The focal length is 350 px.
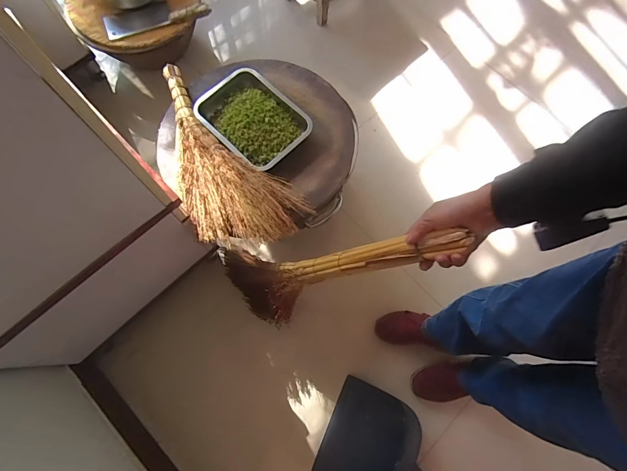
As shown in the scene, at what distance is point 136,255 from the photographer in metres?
0.88

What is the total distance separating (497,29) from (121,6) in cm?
150.7

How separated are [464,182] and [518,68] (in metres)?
0.54

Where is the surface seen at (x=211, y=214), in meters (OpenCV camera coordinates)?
(-0.221, -0.046, 0.771)

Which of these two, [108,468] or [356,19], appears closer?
[108,468]

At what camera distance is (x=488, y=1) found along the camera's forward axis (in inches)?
59.14

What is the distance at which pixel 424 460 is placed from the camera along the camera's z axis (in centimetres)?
91.2

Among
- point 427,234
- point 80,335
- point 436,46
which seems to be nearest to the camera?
point 427,234

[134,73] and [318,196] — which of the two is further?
[134,73]

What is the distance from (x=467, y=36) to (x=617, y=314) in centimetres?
132.2

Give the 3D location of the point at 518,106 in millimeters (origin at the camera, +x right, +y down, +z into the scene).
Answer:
(745, -471, 1282)

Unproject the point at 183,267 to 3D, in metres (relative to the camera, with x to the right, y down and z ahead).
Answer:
(-0.346, 0.085, 0.950)

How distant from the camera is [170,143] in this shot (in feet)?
2.88

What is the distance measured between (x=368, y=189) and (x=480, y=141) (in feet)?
1.51

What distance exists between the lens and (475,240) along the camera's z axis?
0.43 meters

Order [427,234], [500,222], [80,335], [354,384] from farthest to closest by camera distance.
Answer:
[354,384], [80,335], [427,234], [500,222]

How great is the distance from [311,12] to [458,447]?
1570 millimetres

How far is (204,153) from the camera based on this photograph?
81.5 centimetres

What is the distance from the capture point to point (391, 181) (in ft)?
3.71

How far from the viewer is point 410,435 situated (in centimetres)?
88.3

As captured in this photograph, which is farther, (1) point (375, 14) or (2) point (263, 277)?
(1) point (375, 14)

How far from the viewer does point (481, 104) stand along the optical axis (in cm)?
127.5

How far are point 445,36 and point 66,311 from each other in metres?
1.51
